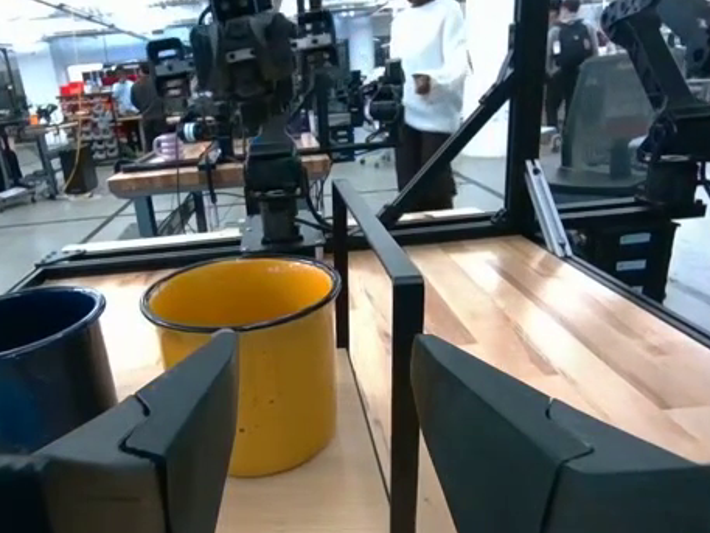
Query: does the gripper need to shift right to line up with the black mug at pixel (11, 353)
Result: no
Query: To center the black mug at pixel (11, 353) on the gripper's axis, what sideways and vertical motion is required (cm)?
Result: left by 15.0 centimetres / down by 6.9 centimetres
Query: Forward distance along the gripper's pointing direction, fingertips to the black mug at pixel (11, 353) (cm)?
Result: approximately 12.5 centimetres
